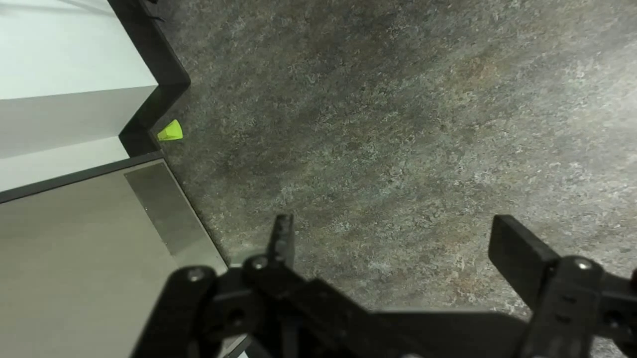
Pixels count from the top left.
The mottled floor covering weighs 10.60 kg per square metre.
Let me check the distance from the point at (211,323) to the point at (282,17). 1355 mm
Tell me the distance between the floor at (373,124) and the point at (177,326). 1217 mm
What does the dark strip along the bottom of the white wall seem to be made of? It seems to be made of plastic or rubber.
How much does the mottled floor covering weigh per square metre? The floor covering weighs 10.60 kg per square metre.
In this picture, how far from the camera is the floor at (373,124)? 1263 mm
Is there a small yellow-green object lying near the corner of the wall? Yes, there is.
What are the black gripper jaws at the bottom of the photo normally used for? Grasping and holding objects
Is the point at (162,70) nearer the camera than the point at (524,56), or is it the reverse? The point at (524,56)
